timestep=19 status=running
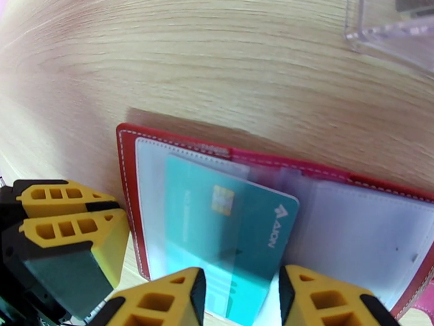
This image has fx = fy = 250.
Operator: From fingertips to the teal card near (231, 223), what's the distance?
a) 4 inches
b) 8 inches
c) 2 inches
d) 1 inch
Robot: d) 1 inch
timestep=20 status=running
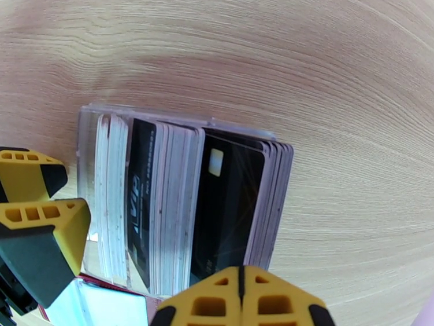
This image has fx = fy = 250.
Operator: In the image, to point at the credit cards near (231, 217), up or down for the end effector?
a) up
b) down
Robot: a) up
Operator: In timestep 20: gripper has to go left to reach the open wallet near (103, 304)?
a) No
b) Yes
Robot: b) Yes
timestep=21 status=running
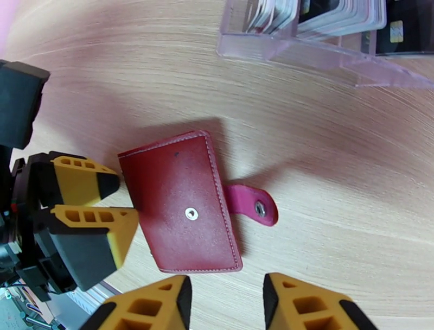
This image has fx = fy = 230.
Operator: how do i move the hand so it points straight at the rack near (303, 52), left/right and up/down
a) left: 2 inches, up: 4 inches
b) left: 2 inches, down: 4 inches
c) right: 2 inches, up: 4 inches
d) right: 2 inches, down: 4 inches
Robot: c) right: 2 inches, up: 4 inches
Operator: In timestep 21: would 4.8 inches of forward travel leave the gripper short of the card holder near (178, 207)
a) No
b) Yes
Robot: a) No
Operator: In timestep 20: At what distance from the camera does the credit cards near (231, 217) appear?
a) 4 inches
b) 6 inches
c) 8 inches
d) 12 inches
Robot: a) 4 inches
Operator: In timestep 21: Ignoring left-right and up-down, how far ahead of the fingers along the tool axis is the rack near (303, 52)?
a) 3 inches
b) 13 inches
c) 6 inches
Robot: a) 3 inches
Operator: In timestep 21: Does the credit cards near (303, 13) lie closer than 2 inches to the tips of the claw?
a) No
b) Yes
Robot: a) No
